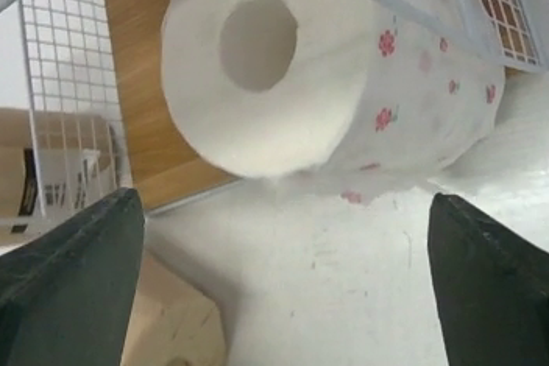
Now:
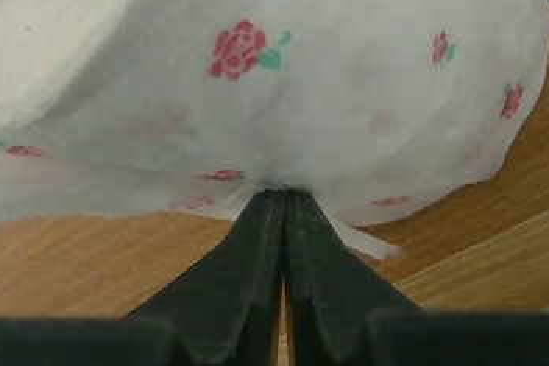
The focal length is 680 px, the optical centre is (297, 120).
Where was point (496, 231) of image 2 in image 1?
hidden
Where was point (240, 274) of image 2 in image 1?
on the gripper
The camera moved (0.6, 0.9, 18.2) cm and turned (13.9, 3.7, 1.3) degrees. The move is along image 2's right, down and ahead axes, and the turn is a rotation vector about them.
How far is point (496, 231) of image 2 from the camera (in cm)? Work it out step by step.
In image 1: hidden, so can't triangulate
Depth ≈ 16.2 cm
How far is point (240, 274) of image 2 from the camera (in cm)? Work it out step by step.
In image 1: it moves with the camera, so can't triangulate
Depth ≈ 9.4 cm
